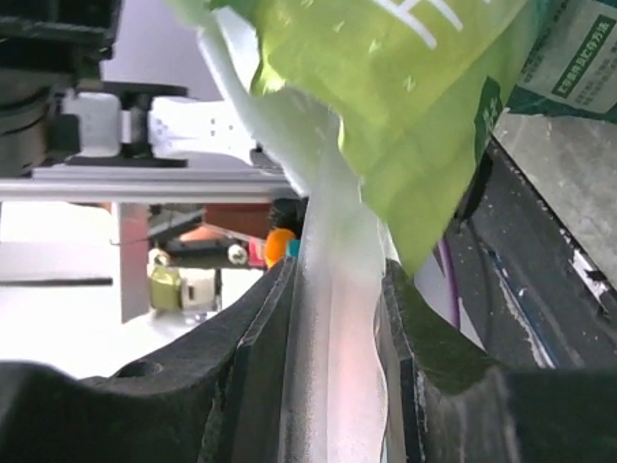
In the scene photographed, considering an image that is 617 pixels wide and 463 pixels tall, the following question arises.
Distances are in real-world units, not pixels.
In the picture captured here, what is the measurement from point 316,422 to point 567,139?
239 millimetres

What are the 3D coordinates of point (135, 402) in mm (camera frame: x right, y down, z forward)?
(-14, 14, 46)

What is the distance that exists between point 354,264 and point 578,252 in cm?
19.2

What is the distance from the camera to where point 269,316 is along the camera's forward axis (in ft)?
0.337

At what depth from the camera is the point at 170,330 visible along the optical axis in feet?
10.601

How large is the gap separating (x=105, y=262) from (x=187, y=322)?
0.597 m

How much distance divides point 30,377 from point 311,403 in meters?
0.084

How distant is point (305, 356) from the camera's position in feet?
0.393

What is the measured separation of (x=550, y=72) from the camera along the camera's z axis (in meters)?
0.203

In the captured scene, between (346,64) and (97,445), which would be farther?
(346,64)

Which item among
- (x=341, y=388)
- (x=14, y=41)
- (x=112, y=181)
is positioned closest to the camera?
(x=341, y=388)

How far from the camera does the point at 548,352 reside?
29.7cm

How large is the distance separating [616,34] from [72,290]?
136.36 inches

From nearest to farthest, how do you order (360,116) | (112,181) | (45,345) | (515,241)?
(360,116) < (515,241) < (112,181) < (45,345)

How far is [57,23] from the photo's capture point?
21.9 centimetres

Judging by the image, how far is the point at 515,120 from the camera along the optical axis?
0.335 meters

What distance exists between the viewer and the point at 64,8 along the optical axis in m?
0.219

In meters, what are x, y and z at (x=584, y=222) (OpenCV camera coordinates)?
(0.146, -0.004, 0.270)

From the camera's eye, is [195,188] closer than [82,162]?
No

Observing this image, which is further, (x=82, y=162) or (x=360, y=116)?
(x=82, y=162)

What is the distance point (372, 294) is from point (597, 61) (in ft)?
0.461

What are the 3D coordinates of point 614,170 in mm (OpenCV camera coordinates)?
(150, -29, 247)

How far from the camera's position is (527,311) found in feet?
1.048
